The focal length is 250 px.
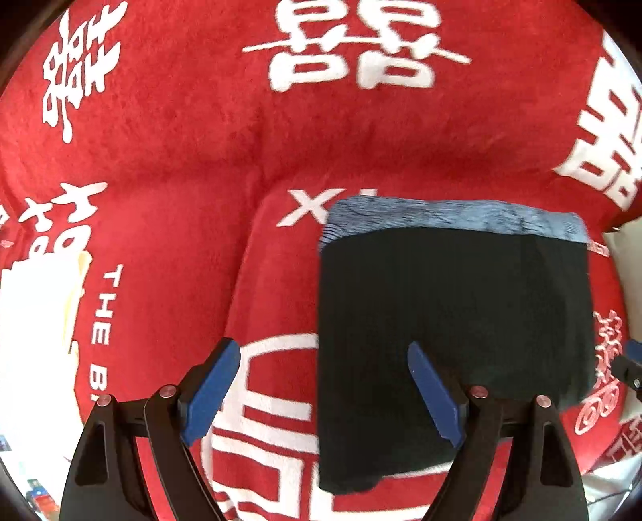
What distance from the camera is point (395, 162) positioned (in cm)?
24.0

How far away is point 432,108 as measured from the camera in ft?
0.550

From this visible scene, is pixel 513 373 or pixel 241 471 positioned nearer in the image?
pixel 513 373

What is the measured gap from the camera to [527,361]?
12.0 cm

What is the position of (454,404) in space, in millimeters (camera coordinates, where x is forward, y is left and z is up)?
(64, -43, -43)

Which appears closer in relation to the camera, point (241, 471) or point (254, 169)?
point (241, 471)

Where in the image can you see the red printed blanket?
(169,132)

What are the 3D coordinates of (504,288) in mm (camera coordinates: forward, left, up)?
(141, -129, -11)

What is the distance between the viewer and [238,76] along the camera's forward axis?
0.155m

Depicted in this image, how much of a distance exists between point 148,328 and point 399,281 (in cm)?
24.2

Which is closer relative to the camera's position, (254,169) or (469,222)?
(469,222)

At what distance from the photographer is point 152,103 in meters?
0.160

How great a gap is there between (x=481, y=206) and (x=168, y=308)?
30.1cm

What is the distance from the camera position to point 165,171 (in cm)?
24.6

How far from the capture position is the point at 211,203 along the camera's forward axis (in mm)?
265

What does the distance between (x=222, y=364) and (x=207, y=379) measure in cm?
1.3

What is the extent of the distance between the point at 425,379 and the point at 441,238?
101 mm

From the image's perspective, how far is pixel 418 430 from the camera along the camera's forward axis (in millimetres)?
109
